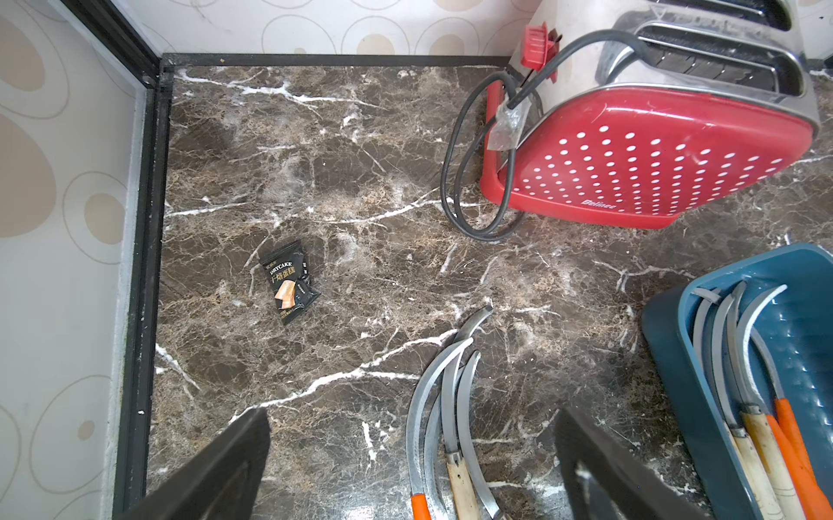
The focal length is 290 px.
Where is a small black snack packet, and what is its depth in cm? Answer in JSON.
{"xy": [284, 264], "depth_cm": 33.5}
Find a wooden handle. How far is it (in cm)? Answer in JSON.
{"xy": [756, 421], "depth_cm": 35.6}
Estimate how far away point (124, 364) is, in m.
0.36
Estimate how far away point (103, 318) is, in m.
0.34
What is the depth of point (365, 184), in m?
0.39
